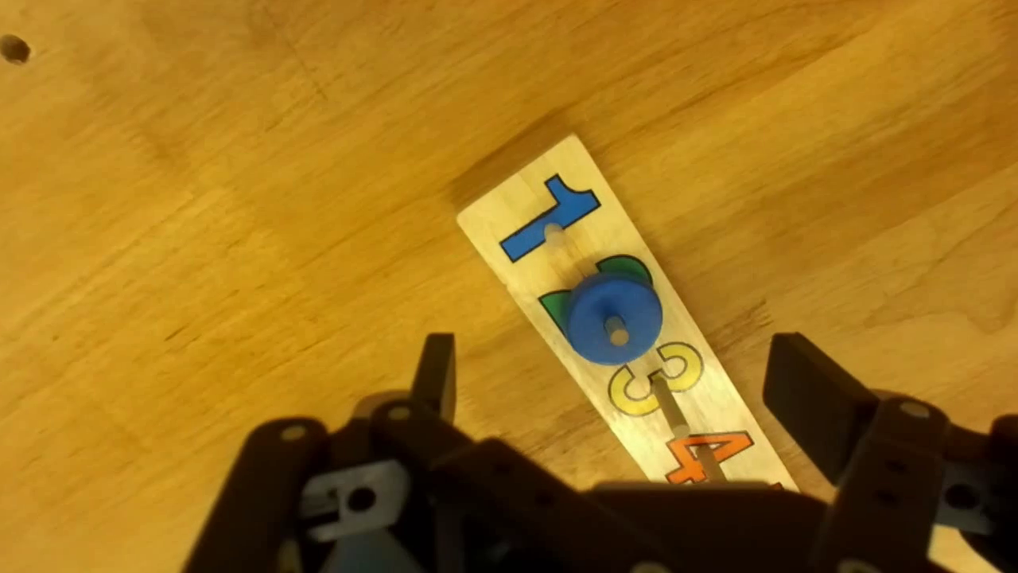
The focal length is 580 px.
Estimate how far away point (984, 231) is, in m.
0.230
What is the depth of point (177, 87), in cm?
20.2
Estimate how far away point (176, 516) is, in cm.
27.2
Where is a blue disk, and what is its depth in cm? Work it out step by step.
Location: (609, 295)
Endpoints: (566, 316), (662, 322)
Size in the image = sqrt((662 - 566)^2 + (322 - 316)^2) = 96 px
Real size ≈ 3.7 cm
Depth = focal length * real size / size in the image = 580 * 3.7 / 96 = 22.4 cm
